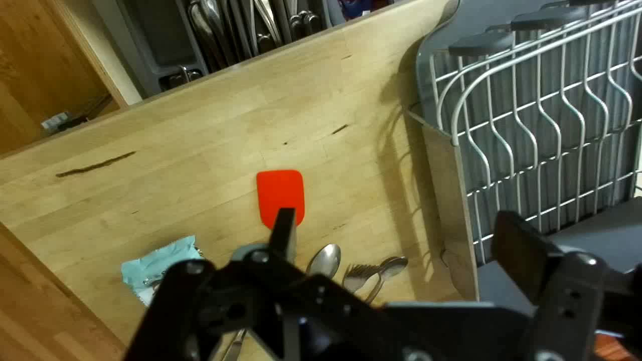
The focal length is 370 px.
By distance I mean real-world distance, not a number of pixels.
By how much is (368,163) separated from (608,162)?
0.333 metres

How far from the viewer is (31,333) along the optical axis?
1.525 m

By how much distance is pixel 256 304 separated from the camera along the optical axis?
115 millimetres

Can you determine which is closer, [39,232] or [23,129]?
[39,232]

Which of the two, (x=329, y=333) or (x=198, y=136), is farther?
(x=198, y=136)

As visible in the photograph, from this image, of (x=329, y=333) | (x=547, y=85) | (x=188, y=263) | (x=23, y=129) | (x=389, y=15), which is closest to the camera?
(x=329, y=333)

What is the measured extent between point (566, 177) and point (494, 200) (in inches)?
4.26

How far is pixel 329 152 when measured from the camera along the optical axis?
44.6 centimetres

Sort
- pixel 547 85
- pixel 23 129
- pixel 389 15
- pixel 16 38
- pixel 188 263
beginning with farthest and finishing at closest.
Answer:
pixel 23 129
pixel 16 38
pixel 547 85
pixel 389 15
pixel 188 263

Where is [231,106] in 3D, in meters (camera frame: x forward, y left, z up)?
(0.393, 0.098, 0.081)

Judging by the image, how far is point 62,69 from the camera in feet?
3.682

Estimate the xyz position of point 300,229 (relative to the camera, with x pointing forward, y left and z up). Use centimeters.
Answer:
(48.9, 3.1, -6.3)

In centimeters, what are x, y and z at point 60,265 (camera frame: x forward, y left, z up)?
(43.1, 30.8, -9.8)

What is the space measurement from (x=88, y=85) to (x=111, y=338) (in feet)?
3.697

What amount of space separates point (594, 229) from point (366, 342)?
598mm

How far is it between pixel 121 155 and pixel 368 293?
1.304 ft

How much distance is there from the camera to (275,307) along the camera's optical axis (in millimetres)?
101

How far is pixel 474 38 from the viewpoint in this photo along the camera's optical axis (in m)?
0.357

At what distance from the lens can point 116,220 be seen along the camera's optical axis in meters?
0.422

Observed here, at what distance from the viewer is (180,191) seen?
0.424 m

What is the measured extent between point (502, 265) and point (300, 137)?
0.306 m

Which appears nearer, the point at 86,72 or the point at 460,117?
the point at 460,117

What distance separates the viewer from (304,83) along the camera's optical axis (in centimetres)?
40.0
